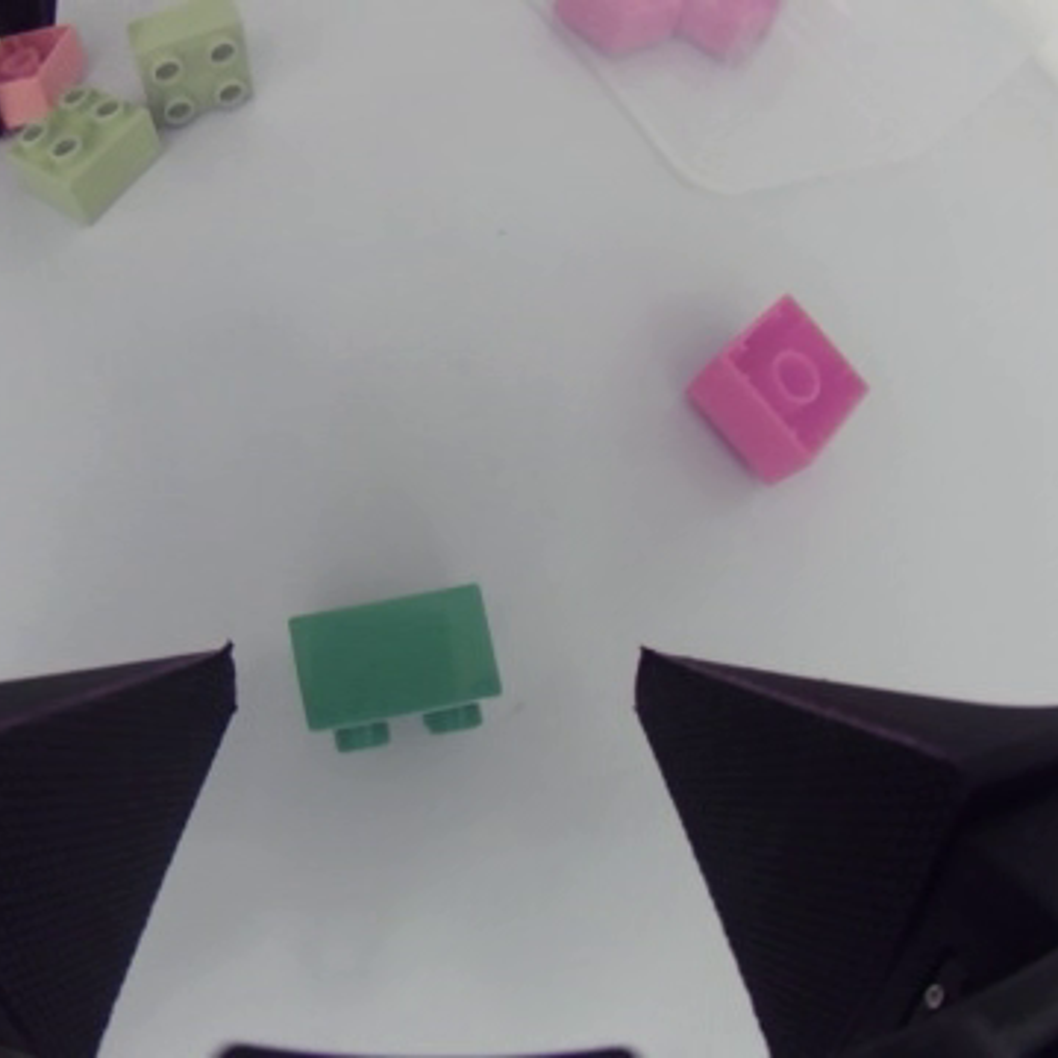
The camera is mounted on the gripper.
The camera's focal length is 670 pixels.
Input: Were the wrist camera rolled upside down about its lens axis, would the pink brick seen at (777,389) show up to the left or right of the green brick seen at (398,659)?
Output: left
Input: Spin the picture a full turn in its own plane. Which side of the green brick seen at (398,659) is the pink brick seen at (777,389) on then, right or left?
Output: right
